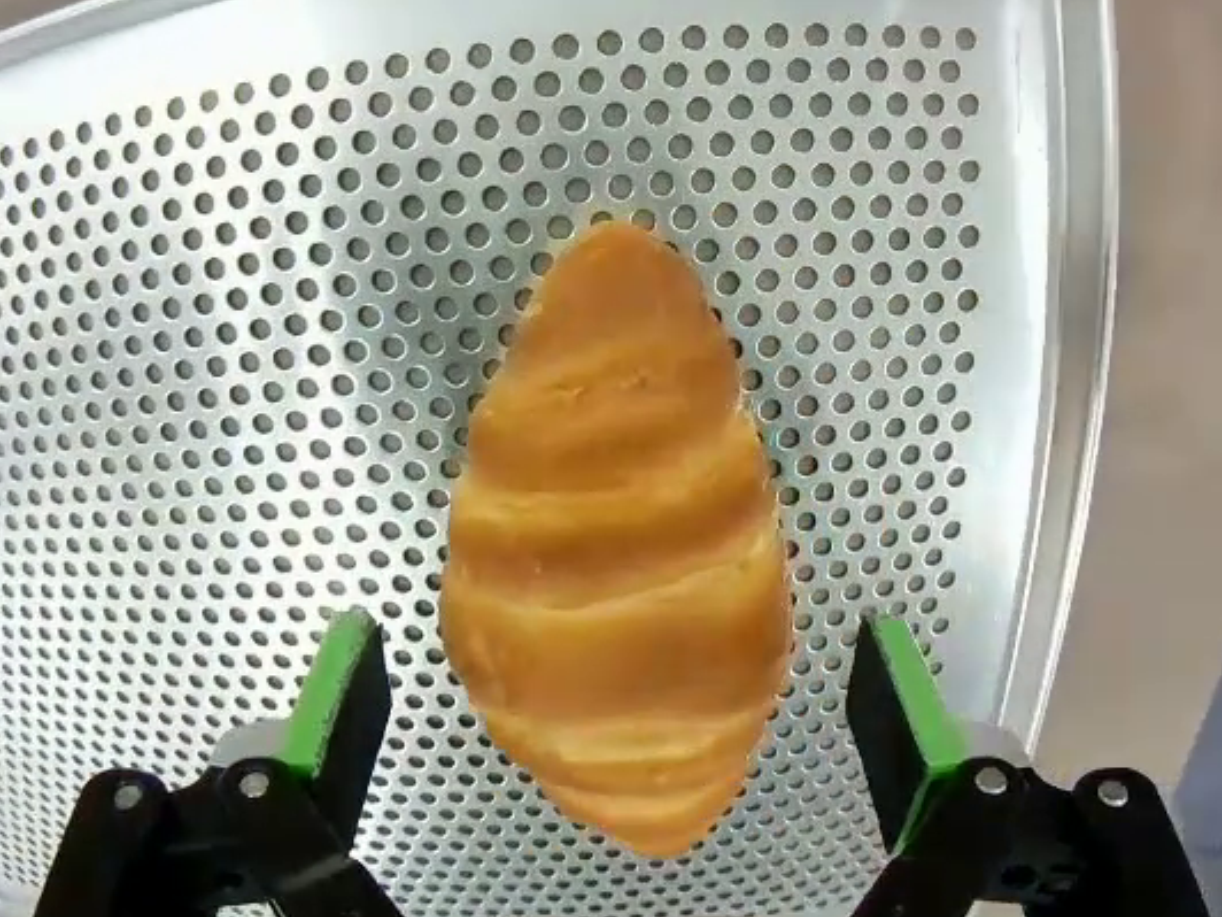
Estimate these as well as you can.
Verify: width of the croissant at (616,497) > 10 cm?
No.

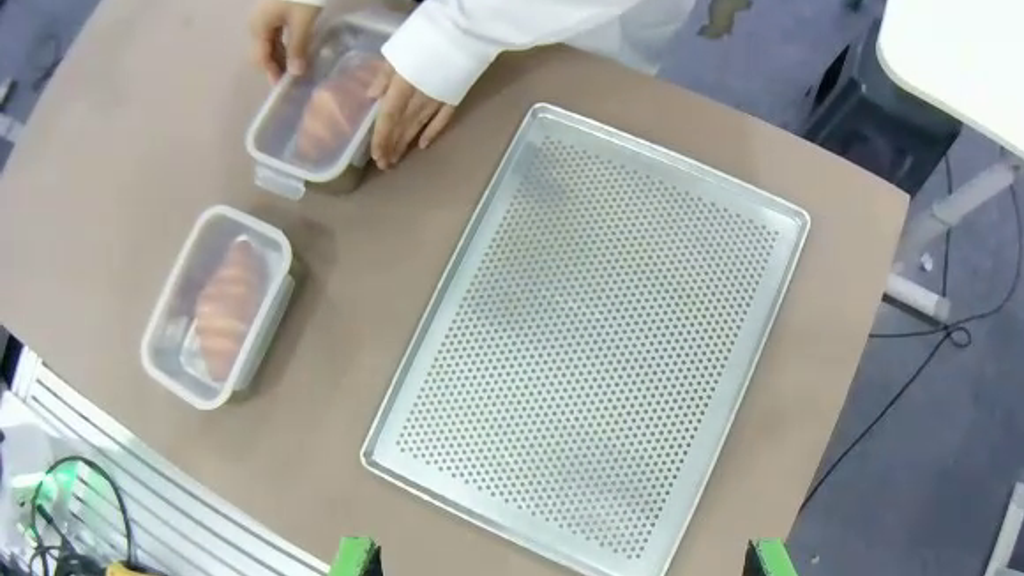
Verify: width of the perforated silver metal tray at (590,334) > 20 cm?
Yes.

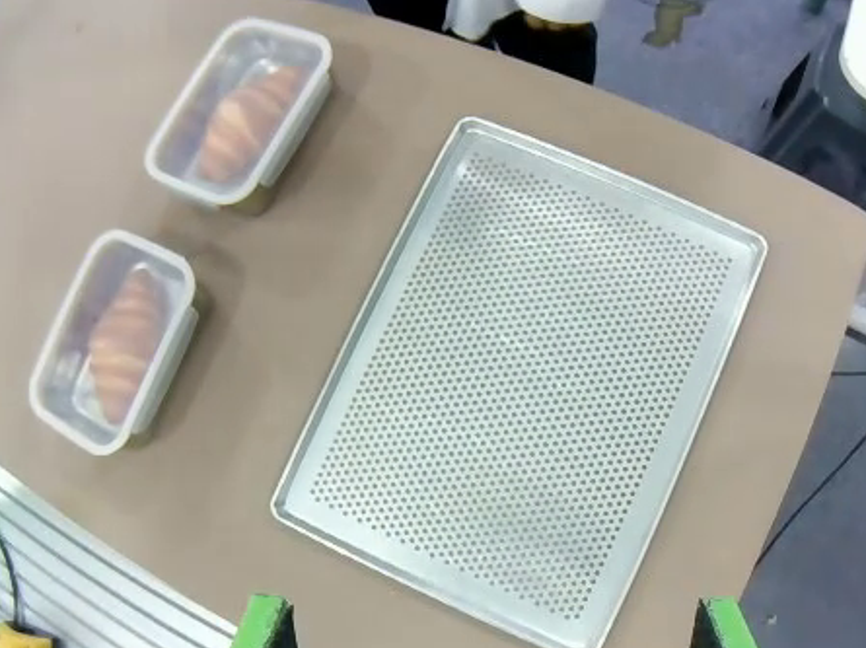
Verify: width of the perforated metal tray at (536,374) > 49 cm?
No.

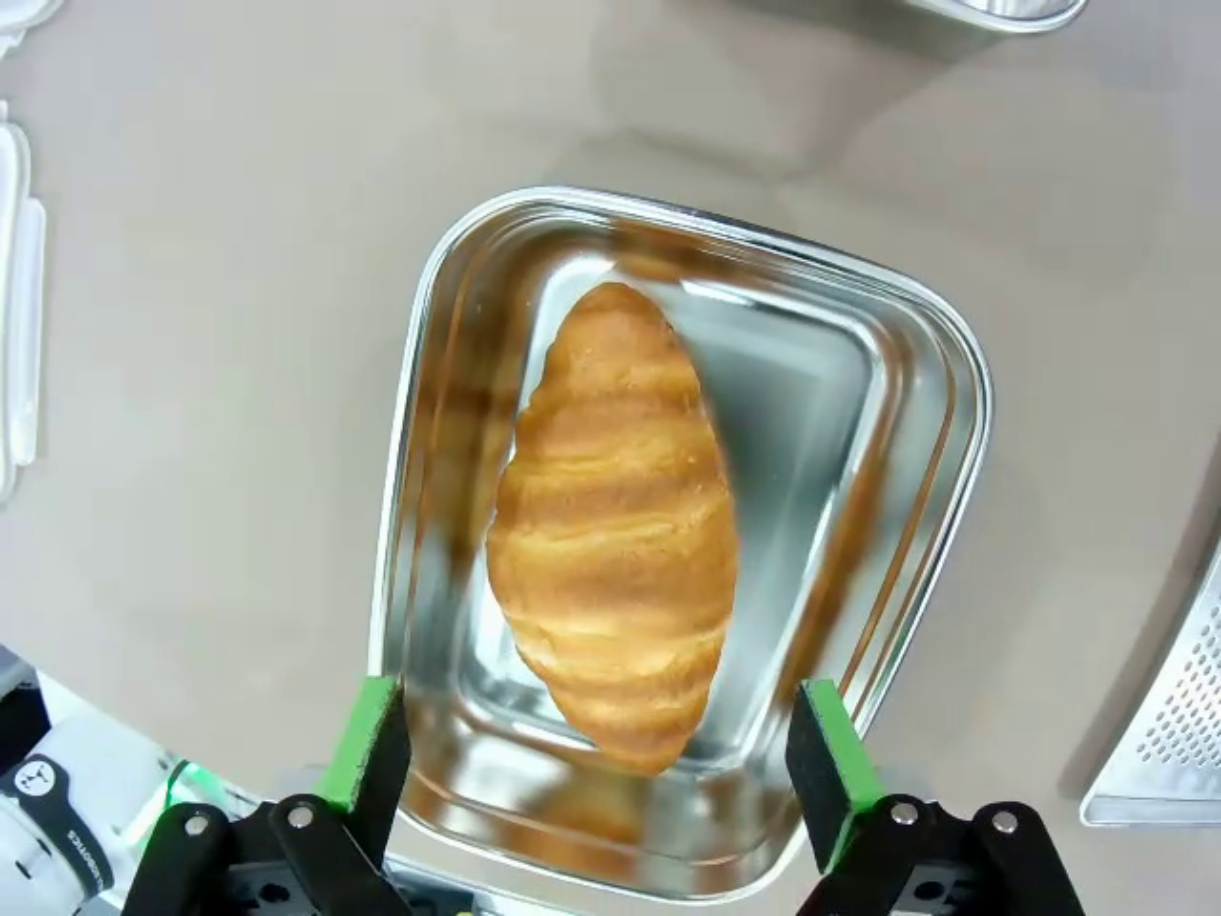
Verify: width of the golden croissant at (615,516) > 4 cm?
Yes.

